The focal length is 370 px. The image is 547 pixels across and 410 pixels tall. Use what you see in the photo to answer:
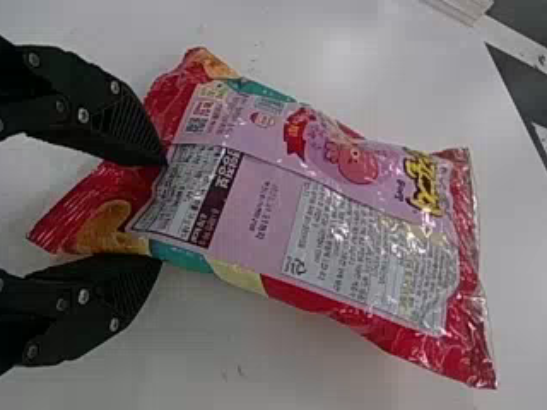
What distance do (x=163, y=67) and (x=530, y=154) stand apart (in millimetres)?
442

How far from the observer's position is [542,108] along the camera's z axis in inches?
102.53

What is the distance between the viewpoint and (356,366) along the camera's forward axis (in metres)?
0.217

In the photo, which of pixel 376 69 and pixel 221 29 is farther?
pixel 376 69

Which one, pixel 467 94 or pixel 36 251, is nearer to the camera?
pixel 36 251

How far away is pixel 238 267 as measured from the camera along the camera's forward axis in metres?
0.173

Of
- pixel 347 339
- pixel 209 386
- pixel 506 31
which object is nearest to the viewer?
pixel 209 386

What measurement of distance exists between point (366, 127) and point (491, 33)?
3.427 meters

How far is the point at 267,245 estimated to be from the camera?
0.587ft

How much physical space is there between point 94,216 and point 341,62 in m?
0.298

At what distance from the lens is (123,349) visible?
0.175 meters

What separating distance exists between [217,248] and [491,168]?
35.0 cm

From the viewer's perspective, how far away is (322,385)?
0.204 meters

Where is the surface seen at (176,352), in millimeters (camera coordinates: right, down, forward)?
(-47, 73, 183)

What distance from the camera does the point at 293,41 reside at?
0.366 metres

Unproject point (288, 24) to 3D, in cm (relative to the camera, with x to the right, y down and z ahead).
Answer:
(1.5, -18.6, 38.0)

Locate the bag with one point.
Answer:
[306,214]

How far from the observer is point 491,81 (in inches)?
20.61
